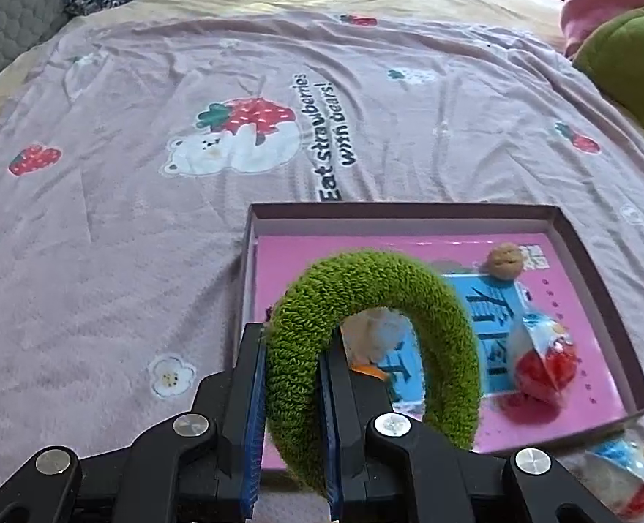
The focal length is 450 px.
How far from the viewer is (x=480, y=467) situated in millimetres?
75

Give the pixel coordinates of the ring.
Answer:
[370,356]

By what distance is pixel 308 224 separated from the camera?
39.6 cm

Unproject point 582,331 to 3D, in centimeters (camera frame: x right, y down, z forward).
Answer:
(22.3, 6.4, 33.9)

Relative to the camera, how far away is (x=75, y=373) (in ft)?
0.93

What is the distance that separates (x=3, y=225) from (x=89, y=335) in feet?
0.59

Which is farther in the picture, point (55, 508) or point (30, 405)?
point (30, 405)

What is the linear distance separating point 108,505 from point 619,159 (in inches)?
26.32

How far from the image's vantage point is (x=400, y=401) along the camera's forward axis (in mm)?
298

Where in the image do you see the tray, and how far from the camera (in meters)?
[590, 276], 0.358 meters

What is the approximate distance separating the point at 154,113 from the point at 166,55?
18.6 centimetres

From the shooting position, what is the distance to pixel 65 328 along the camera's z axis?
30.6 centimetres

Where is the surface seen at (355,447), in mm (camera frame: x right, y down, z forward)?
(6, 34, 78)

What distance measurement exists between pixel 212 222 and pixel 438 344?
30.4cm

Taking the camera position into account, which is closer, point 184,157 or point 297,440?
point 297,440

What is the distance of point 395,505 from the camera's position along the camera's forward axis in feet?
0.23

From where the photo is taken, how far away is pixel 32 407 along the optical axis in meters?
0.26

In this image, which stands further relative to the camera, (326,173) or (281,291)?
(326,173)

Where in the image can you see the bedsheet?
(129, 232)

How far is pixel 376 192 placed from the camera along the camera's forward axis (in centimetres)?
45.2
